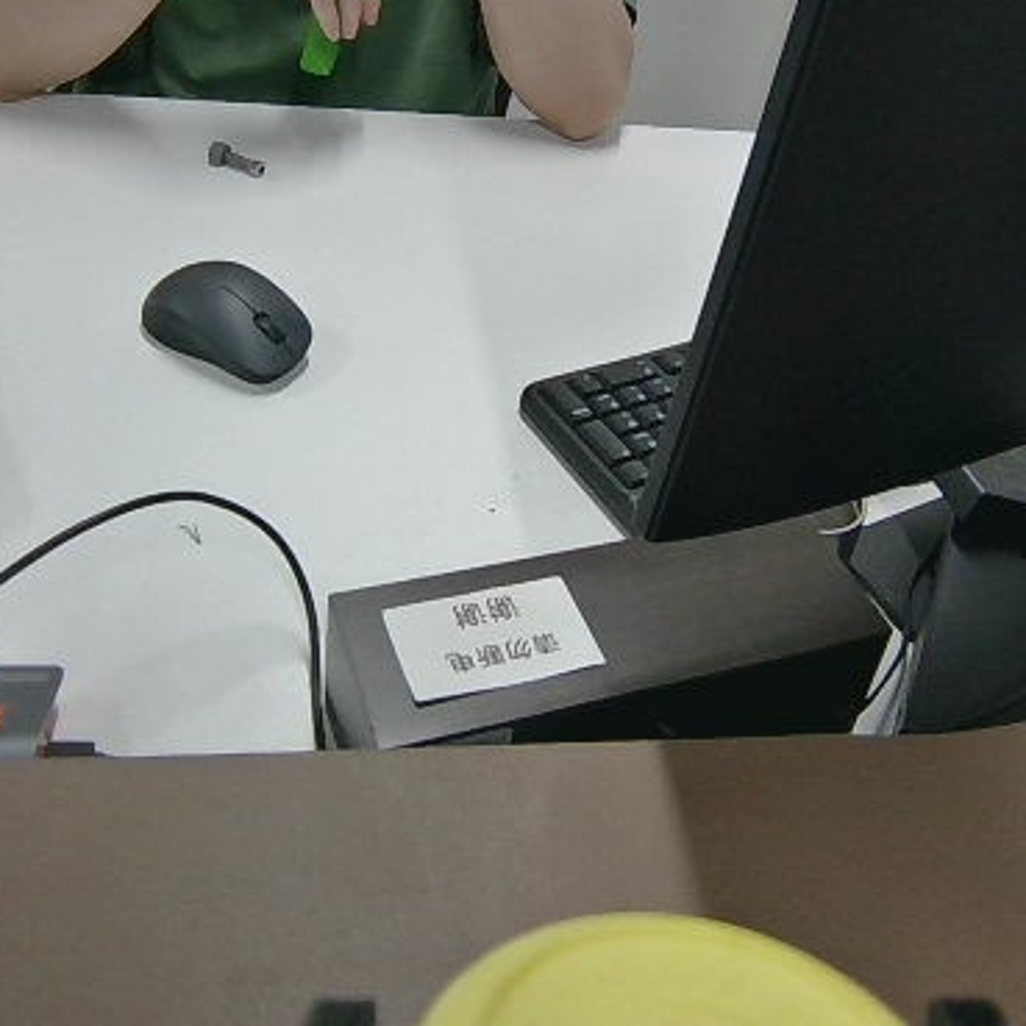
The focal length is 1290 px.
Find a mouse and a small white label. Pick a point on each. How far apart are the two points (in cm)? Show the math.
Mouse: at (218, 315), depth ≈ 73.7 cm
Small white label: at (510, 635), depth ≈ 51.8 cm
Gap across the image ≈ 21.9 cm
Depth gap = 73.7 - 51.8 = 21.9 cm
Distance = sqrt(gap across the image^2 + depth gap^2) = sqrt(21.9^2 + 21.9^2) = 31.0 cm
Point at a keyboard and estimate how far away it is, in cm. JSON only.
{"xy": [601, 415], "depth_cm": 72.0}
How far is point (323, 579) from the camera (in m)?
0.622
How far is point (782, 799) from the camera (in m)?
0.428
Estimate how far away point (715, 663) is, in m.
0.519
